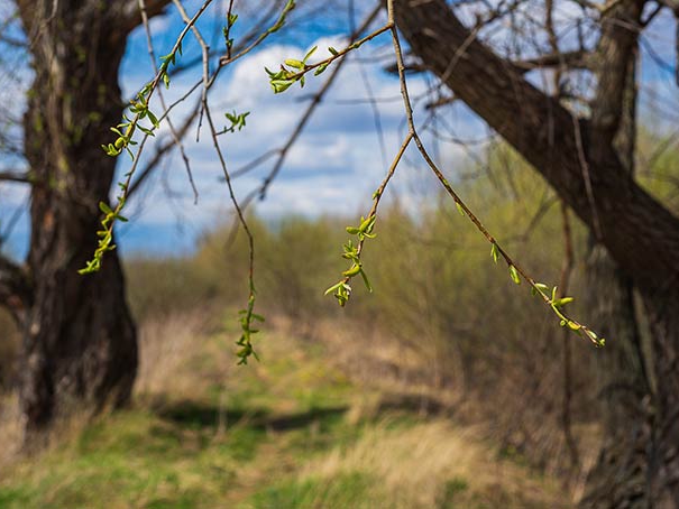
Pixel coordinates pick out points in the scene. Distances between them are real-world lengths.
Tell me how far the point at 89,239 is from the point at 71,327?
828 mm

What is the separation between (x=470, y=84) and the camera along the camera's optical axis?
10.2 ft

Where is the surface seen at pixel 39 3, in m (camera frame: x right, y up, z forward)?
(-1.32, 1.11, 3.33)

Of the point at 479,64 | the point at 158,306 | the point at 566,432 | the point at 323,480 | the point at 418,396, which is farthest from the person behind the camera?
the point at 158,306

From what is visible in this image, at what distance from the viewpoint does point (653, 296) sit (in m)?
3.70

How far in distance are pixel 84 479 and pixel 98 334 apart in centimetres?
173

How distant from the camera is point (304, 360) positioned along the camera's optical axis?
38.3 feet

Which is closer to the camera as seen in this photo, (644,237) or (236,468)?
(644,237)

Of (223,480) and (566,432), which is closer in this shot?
(566,432)

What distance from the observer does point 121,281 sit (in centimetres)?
689

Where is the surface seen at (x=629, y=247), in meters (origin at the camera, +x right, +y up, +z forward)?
(1.34, 0.03, 3.52)

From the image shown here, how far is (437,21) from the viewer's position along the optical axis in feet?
10.2

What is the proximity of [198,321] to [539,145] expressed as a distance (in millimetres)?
12238

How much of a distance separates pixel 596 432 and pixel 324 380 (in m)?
4.03

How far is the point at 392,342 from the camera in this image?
11422 mm

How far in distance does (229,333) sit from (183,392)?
6.66 meters

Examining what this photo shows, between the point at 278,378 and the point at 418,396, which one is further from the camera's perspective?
the point at 278,378

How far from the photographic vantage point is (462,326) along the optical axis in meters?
8.29

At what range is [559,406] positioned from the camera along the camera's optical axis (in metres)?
7.20

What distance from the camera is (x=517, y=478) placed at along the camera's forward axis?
617 cm

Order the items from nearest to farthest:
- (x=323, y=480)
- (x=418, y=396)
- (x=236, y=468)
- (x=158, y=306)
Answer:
1. (x=323, y=480)
2. (x=236, y=468)
3. (x=418, y=396)
4. (x=158, y=306)

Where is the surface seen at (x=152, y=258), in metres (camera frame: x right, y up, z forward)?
(-4.42, -0.09, 17.85)

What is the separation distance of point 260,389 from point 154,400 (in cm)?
226
